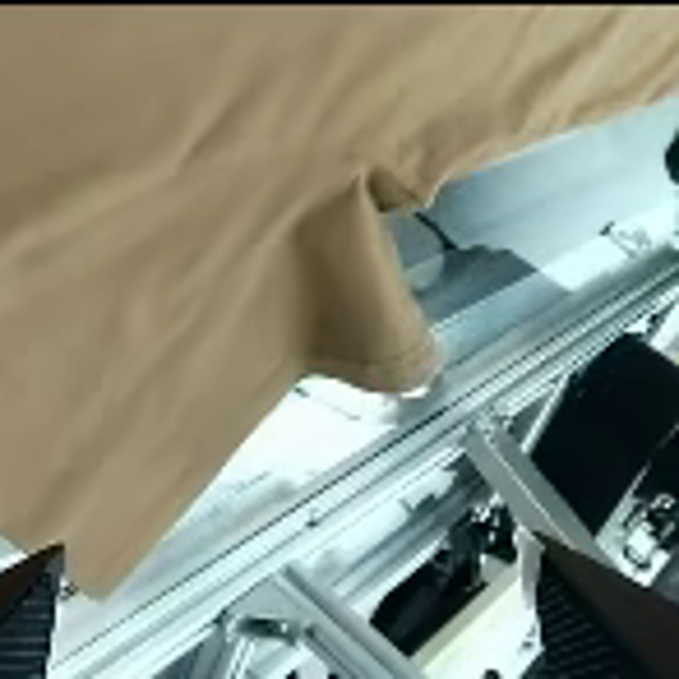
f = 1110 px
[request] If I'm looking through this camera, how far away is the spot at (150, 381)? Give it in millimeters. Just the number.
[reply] 347
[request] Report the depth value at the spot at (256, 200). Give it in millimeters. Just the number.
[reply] 338
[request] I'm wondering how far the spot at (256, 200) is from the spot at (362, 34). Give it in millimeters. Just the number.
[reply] 57
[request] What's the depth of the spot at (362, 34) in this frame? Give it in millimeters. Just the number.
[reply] 325
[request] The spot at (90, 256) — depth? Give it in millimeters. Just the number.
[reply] 292
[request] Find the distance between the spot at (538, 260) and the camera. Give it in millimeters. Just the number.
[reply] 605
